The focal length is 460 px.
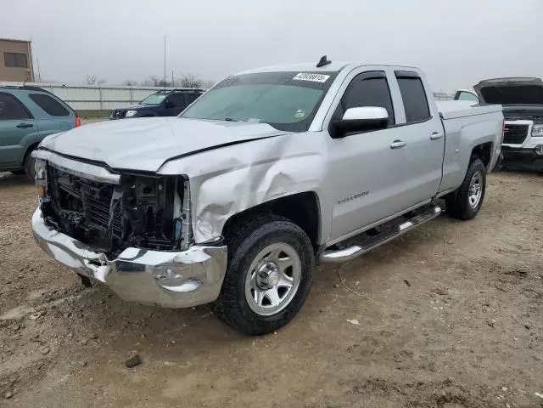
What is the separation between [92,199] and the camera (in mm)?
3057

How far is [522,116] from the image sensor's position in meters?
9.98

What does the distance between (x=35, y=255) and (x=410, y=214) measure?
158 inches

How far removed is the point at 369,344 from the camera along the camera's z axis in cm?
325

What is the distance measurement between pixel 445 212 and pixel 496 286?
2339mm

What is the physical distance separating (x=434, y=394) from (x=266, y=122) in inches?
88.5

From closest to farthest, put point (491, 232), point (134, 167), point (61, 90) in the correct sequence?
1. point (134, 167)
2. point (491, 232)
3. point (61, 90)

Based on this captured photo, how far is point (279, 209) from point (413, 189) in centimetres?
172

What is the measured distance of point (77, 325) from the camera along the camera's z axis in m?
3.43

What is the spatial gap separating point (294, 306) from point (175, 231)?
1.19 meters

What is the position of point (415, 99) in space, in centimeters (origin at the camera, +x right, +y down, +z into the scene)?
(150, -110, 481)

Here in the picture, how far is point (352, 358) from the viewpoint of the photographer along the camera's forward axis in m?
3.08

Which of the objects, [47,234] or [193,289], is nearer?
[193,289]

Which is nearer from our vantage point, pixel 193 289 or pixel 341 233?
pixel 193 289

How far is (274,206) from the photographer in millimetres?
3453

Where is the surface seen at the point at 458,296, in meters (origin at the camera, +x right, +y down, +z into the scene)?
(1.64, 0.81, 4.03)

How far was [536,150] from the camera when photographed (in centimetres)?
948

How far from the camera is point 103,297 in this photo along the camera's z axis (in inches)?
153

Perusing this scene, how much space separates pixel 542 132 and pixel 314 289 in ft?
25.8

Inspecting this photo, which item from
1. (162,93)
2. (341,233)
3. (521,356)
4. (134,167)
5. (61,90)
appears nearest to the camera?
(134,167)

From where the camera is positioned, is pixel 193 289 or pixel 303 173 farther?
pixel 303 173

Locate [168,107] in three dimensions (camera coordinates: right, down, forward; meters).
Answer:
(-2.94, -2.75, 13.12)

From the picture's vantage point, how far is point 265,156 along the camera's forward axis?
303 centimetres
